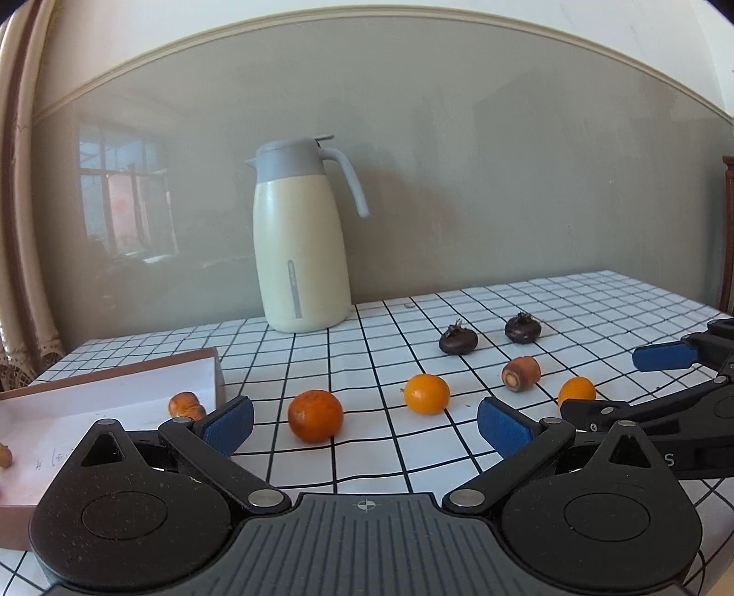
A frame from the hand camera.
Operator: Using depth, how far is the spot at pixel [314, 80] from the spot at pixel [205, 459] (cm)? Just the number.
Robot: 61.6
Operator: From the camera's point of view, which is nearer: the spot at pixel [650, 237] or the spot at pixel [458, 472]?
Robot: spot at pixel [458, 472]
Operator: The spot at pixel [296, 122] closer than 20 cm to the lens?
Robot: No
